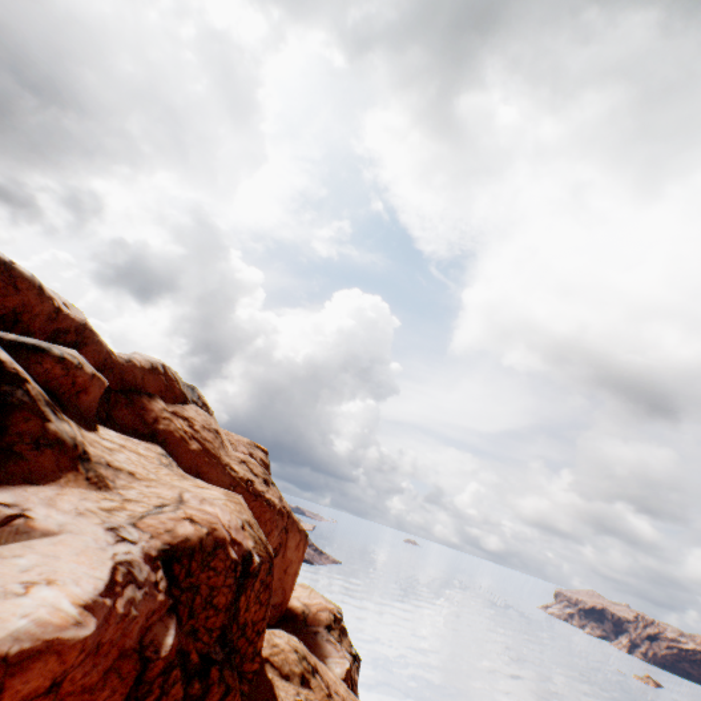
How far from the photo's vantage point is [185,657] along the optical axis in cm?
1498

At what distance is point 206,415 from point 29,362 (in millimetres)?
16919

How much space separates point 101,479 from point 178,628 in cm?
708

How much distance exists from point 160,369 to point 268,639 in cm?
1932

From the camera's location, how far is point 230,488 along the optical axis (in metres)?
32.1

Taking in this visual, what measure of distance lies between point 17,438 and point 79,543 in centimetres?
554

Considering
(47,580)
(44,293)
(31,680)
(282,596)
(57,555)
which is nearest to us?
(31,680)

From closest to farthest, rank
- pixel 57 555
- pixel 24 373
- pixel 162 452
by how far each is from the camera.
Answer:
1. pixel 57 555
2. pixel 24 373
3. pixel 162 452

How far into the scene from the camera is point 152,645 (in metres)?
13.9

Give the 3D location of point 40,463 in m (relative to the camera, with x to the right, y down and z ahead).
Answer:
(-11.85, 4.32, 17.05)

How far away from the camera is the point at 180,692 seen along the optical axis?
14.3 m

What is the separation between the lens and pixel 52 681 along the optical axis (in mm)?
10830

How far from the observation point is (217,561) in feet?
57.7

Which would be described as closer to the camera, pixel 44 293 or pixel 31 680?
pixel 31 680

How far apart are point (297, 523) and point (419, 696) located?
5252cm

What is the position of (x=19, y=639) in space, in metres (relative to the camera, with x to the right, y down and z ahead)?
(-7.65, 6.67, 10.51)

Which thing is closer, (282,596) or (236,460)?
(236,460)

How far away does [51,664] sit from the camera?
420 inches

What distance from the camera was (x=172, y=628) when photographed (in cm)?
1469

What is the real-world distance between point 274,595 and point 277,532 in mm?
7339

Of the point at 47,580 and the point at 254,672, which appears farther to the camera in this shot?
the point at 254,672

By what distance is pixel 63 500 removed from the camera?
53.2ft

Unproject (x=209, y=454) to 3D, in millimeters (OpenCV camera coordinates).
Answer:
(-10346, 7627, 32258)
